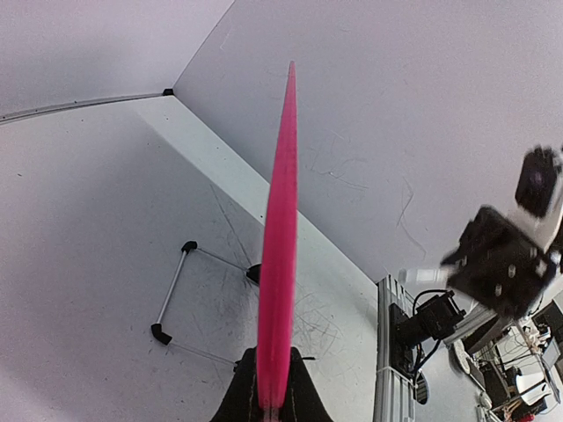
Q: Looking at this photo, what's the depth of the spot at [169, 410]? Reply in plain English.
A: Approximately 231 mm.
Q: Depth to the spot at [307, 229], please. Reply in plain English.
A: Close to 679 mm.
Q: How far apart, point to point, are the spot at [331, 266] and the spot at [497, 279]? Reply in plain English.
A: It comes to 457 mm.
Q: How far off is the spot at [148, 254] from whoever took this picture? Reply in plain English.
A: That's 346 mm.
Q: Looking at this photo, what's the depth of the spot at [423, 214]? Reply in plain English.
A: 652 mm, roughly.
